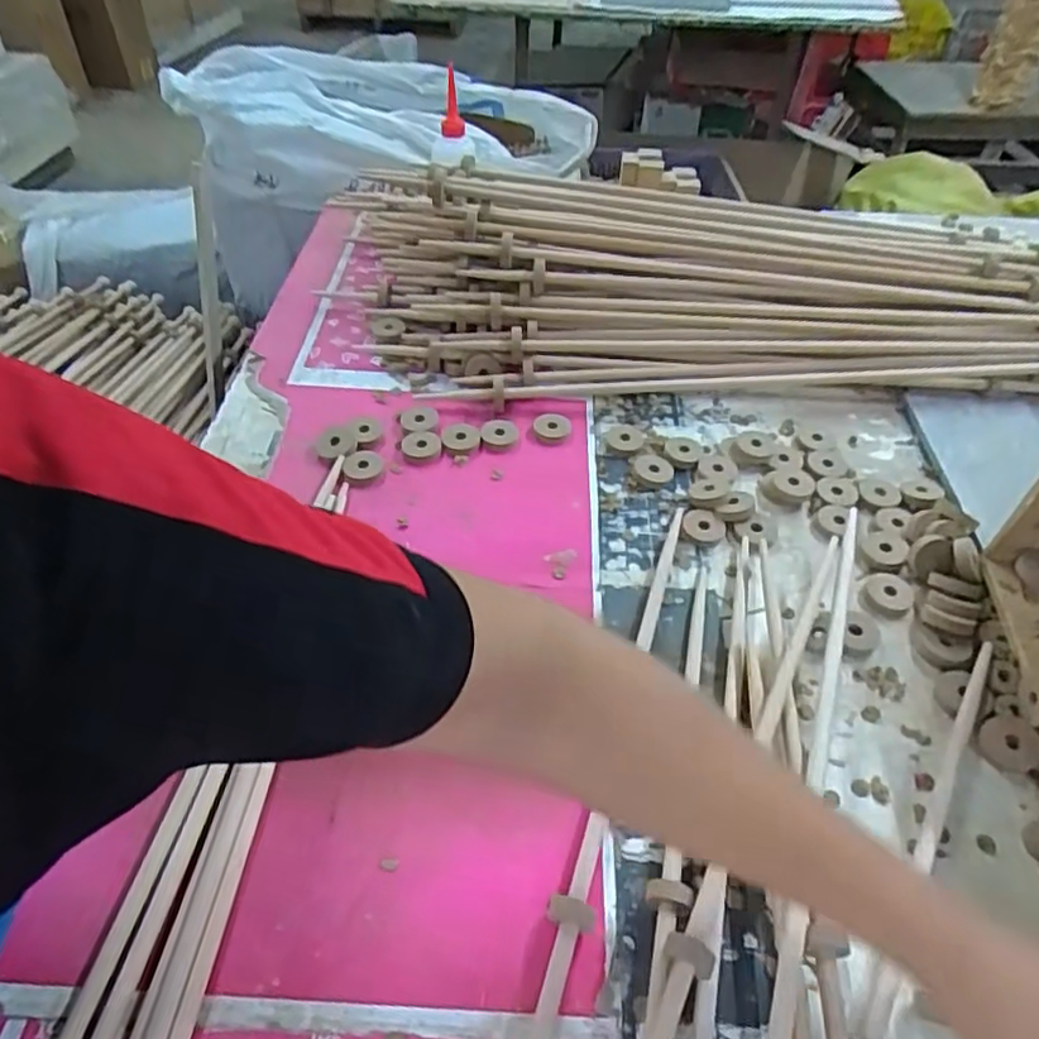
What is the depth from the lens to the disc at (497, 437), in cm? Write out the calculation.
Edges: (480, 435), (518, 435)
Actual span across the line of sight ~ 3.5 cm
Span in pixels = 518 - 480 = 38 px
Focal length ~ 720 px
Depth = focal length * actual span / span in pixels = 720 * 3.5 / 38 = 66.3 cm
